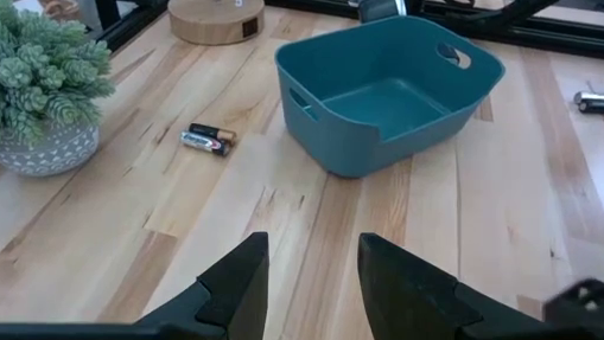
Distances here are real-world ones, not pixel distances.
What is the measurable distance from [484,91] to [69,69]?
0.372 m

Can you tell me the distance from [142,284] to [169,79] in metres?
0.280

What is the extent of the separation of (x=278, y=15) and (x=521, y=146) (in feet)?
1.304

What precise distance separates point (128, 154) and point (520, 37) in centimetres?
56.5

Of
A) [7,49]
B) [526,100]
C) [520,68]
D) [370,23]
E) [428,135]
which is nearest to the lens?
[7,49]

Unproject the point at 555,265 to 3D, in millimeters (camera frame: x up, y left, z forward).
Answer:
(-78, -205, 318)

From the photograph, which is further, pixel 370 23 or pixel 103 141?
pixel 370 23

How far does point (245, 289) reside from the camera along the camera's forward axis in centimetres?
7.3

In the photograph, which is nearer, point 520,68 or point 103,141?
point 103,141

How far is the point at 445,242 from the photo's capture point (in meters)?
0.326

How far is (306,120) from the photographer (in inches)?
13.92

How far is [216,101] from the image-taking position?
0.445 meters

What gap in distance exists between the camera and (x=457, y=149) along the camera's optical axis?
41.4cm

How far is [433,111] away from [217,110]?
246 mm

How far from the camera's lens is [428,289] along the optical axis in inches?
2.84

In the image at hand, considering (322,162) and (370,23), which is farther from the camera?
(370,23)

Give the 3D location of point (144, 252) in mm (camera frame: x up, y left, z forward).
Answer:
(-66, 125, 293)

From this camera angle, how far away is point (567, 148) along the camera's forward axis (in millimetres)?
429

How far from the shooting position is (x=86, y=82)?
0.972 ft

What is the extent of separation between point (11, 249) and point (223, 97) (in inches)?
10.26

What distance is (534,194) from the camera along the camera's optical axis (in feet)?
1.230

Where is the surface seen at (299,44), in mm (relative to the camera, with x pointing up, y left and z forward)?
(126, 3, 391)

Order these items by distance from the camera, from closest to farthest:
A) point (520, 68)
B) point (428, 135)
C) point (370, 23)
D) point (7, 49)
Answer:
point (7, 49), point (428, 135), point (370, 23), point (520, 68)
